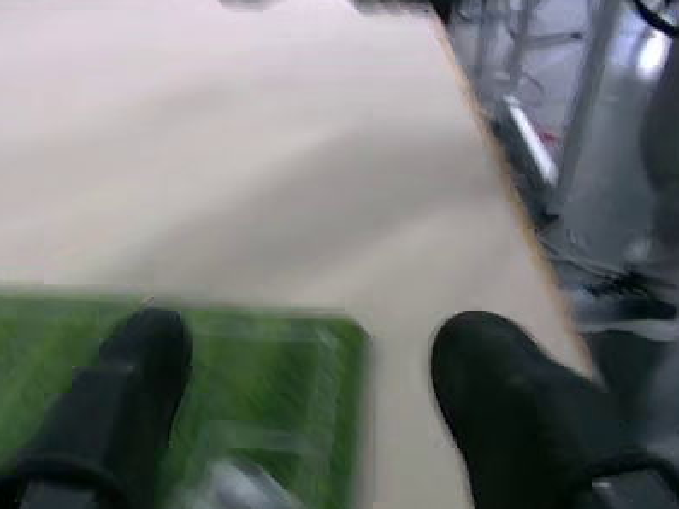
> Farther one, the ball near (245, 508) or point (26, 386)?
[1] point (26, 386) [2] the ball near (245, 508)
1
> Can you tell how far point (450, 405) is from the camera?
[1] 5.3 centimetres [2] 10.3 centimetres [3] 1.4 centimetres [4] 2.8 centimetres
2
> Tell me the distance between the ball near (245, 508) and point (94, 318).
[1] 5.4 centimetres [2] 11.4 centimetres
2
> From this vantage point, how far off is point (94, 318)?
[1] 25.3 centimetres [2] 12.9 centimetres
1
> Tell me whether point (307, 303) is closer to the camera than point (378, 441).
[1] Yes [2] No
2
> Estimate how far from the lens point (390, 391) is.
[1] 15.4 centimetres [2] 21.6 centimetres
2
